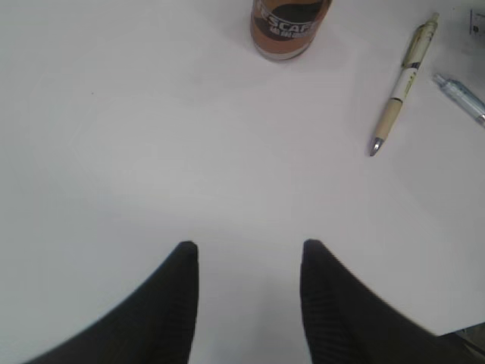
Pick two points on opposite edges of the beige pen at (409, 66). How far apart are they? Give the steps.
Physical span ≈ 14.1 cm
Endpoints: (371, 155), (431, 17)
Span in the image = √((431 − 371)² + (155 − 17)²) = 150 px
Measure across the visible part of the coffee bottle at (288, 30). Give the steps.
Physical span ≈ 5.8 cm
Endpoints: (250, 30), (317, 30)
Span in the image = 317 − 250 = 67 px
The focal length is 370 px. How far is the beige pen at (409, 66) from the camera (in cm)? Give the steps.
Depth = focal length × physical span / span in the image = 370 × 14.1 / 150 = 34.8 cm
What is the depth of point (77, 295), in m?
0.298
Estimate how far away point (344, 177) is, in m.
0.327
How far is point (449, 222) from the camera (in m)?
0.327
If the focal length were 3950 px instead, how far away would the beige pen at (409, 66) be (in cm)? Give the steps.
Depth = focal length × physical span / span in the image = 3950 × 14.1 / 150 = 371.3 cm
